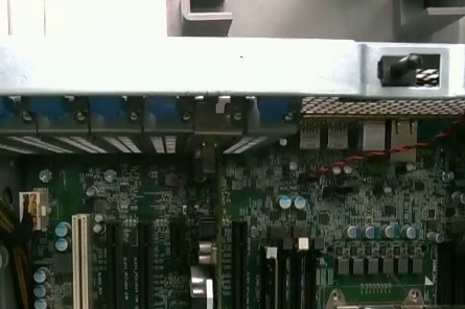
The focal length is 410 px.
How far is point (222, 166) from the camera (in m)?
0.273
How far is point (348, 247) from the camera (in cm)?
28.0
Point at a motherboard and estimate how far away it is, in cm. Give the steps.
Location: (306, 240)
Edge pixels: (32, 250), (436, 261)
Size in pixels = sqrt((436 - 32)**2 + (261 - 250)**2) = 404 px
Physical size ~ 27.4 cm
Depth = focal length * physical size / size in pixels = 410 * 27.4 / 404 = 27.8 cm
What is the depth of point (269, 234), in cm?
27.6
